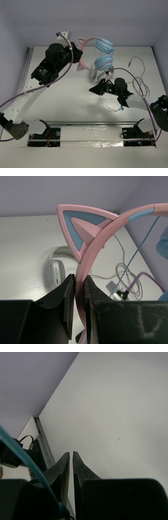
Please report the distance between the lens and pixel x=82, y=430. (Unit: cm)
38.5 cm
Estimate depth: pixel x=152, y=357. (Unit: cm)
30.2 cm
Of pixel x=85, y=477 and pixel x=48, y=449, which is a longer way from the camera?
pixel x=48, y=449
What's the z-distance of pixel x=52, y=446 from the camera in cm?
47.1 cm
